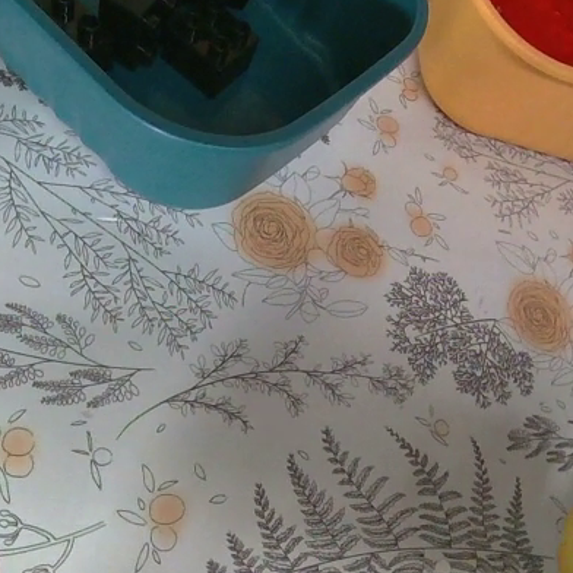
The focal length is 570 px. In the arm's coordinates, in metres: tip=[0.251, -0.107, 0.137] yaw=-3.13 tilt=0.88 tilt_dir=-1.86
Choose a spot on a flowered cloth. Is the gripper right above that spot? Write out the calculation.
Flowered cloth: at (271, 430)
Spot straight below the gripper: (160, 551)
Offset right in the picture: about 0.042 m
Offset up in the picture: about 0.046 m
Picture right, in the arm's axes = (cos(yaw), sin(yaw)) = (cos(-3.13), sin(-3.13)) = (-1.000, -0.012)
Picture up, in the arm's axes = (-sin(yaw), cos(yaw)) = (0.012, -1.000)
Move = offset right * picture right + offset up * picture up = 0.042 * (-1.000, -0.012) + 0.046 * (0.012, -1.000) = (-0.041, -0.047) m
Target = tip + move = (0.251, -0.107) + (-0.041, -0.047) = (0.210, -0.154) m
Distance to move = sqrt((-0.041)^2 + (-0.047)^2) = 0.062 m
Lined up (within 0.02 m)? 0.062 >= 0.02, so no
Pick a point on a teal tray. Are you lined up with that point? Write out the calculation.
Teal tray: at (190, 149)
Spot straight below the gripper: (160, 551)
Offset right in the picture: about -0.008 m, after correcting for the viewing angle (in raw pixels, the point is right of the landing spot)
Offset up in the picture: about 0.123 m
Picture right, in the arm's axes = (cos(yaw), sin(yaw)) = (cos(-3.13), sin(-3.13)) = (-1.000, -0.012)
Picture up, in the arm's axes = (-sin(yaw), cos(yaw)) = (0.012, -1.000)
Move = offset right * picture right + offset up * picture up = -0.008 * (-1.000, -0.012) + 0.123 * (0.012, -1.000) = (0.009, -0.123) m
Target = tip + move = (0.251, -0.107) + (0.009, -0.123) = (0.260, -0.230) m
Distance to move = sqrt(0.009^2 + (-0.123)^2) = 0.123 m
Lined up (within 0.02 m)? 0.123 >= 0.02, so no
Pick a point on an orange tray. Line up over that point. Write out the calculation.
Orange tray: at (496, 84)
Spot straight below the gripper: (160, 551)
Offset right in the picture: about 0.145 m
Offset up in the picture: about 0.213 m
Picture right, in the arm's axes = (cos(yaw), sin(yaw)) = (cos(-3.13), sin(-3.13)) = (-1.000, -0.012)
Picture up, in the arm's axes = (-sin(yaw), cos(yaw)) = (0.012, -1.000)
Move = offset right * picture right + offset up * picture up = 0.145 * (-1.000, -0.012) + 0.213 * (0.012, -1.000) = (-0.142, -0.215) m
Target = tip + move = (0.251, -0.107) + (-0.142, -0.215) = (0.109, -0.322) m
Distance to move = sqrt((-0.142)^2 + (-0.215)^2) = 0.258 m
Lined up before moving (within 0.02 m)? 0.258 >= 0.02, so no
